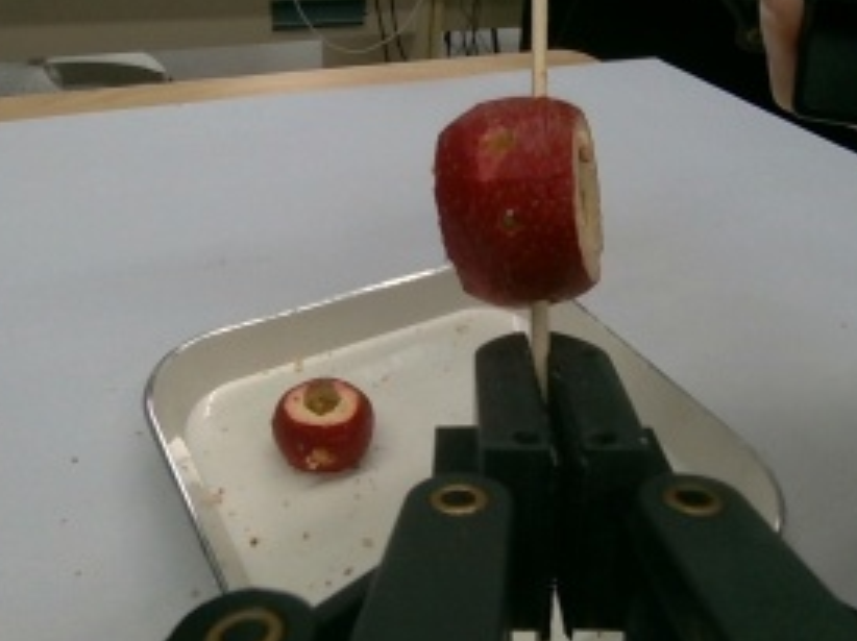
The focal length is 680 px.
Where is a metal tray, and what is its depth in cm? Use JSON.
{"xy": [173, 401], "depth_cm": 20.6}
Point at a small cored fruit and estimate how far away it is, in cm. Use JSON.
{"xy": [323, 420], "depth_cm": 19.2}
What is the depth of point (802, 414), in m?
0.249
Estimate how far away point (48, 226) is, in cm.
28.9
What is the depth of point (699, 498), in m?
0.069
